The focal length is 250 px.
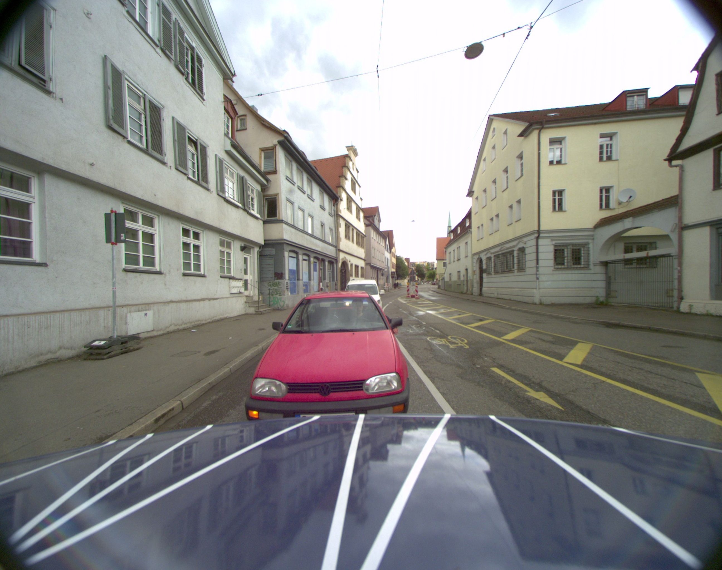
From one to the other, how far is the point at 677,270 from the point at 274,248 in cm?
1864

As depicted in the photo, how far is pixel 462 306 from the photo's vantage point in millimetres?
17005

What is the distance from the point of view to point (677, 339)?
23.9 feet

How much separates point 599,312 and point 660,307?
4622mm

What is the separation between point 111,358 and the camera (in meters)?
5.02

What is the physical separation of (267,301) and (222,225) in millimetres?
5497

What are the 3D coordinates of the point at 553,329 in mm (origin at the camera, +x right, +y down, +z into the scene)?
(6547, 1433, 8711)

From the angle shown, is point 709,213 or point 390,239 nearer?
point 709,213

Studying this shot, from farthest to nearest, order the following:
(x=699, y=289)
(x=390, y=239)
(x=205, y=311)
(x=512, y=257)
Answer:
1. (x=390, y=239)
2. (x=512, y=257)
3. (x=699, y=289)
4. (x=205, y=311)

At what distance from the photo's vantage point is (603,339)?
711 centimetres

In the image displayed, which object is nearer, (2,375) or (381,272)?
(2,375)

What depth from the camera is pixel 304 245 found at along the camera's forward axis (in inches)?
663

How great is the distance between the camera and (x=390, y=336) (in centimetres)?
353

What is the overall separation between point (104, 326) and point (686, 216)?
19.9 metres

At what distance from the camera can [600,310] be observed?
42.0 ft

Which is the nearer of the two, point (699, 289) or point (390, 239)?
point (699, 289)

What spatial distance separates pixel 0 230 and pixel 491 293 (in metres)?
25.2

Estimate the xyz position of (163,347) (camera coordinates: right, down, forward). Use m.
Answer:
(-5.05, 1.51, 6.44)

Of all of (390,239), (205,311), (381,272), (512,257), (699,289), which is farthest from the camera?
(390,239)

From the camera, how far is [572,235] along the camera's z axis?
49.9 ft

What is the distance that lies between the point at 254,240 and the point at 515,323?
12308mm

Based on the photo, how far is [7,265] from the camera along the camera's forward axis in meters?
4.43

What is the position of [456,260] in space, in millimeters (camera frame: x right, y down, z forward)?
(12922, -3678, 34676)
